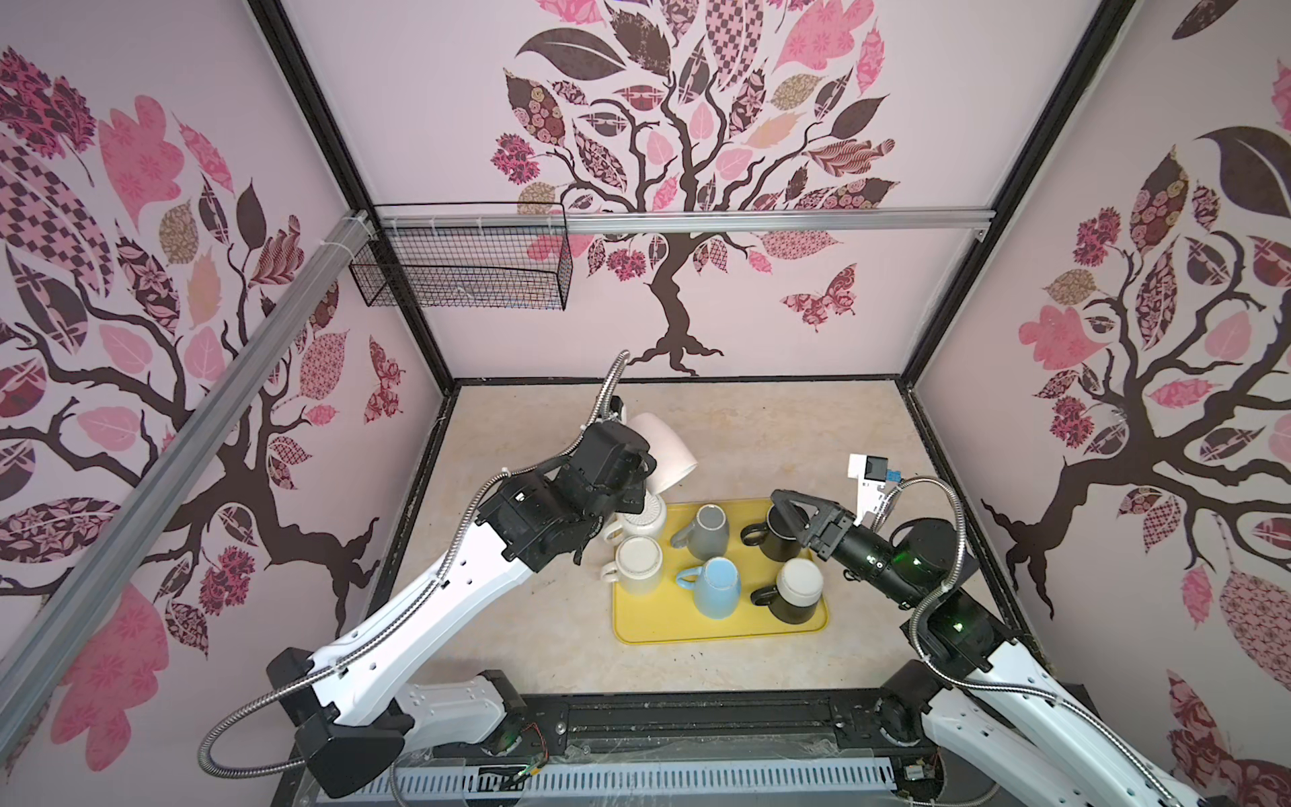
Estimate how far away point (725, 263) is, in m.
1.052
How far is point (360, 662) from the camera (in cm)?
39.2
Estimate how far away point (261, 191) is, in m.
0.682
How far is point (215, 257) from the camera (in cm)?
61.9
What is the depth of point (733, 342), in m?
1.223
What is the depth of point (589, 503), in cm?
48.7
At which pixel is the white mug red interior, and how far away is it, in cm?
(637, 559), 85.1 cm
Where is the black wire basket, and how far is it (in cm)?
(444, 249), 96.0 cm
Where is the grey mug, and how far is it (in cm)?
(705, 539), 88.0 cm
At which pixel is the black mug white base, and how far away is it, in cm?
(797, 592), 78.9 cm
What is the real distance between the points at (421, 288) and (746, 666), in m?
1.012
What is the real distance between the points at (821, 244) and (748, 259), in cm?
15.2
